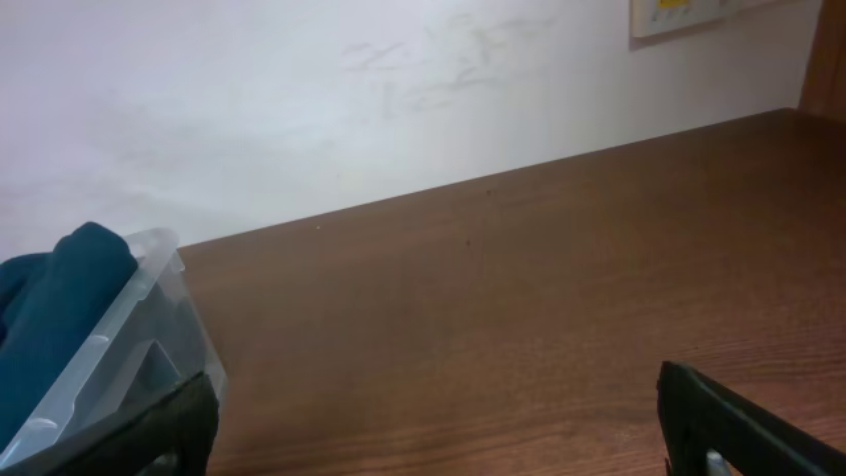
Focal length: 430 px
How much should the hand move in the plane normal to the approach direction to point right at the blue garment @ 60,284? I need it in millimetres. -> 187 millimetres to the left, 43 millimetres down.
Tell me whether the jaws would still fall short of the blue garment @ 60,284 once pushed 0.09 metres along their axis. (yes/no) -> Yes.
